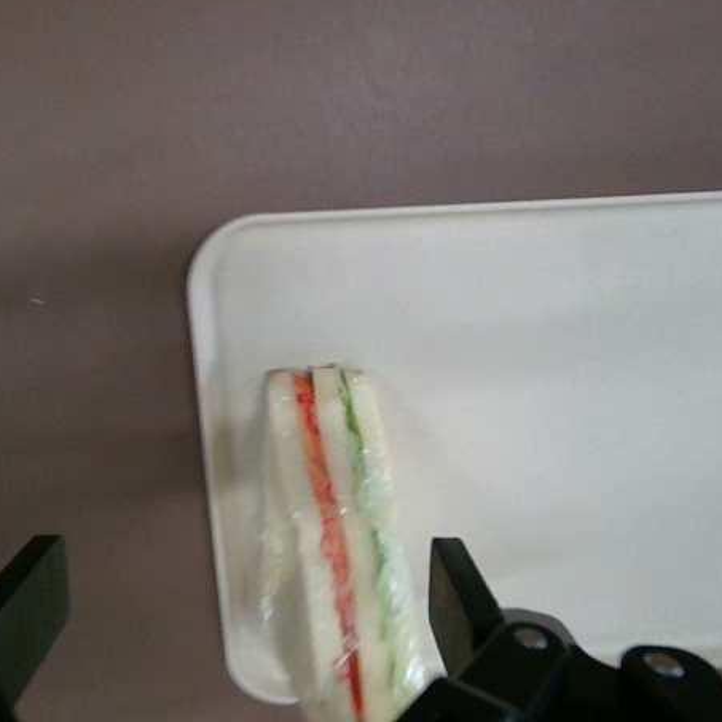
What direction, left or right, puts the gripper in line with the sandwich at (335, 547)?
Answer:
Right.
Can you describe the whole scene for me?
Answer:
A sandwich in clear plastic wrap, with red and green layers of filling between white bread, lies near the left edge of a white tray with rounded corners. The tray rests on a plain brownish-grey surface. Black gripper parts show at the bottom left and bottom right of the view.
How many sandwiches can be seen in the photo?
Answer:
One sandwich.
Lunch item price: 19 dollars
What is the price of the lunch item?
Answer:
The lunch item costs 19 dollars.
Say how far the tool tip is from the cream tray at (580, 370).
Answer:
8.5 inches.
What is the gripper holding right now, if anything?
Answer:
The gripper's jaws are open and it doesn't appear to be holding anything.
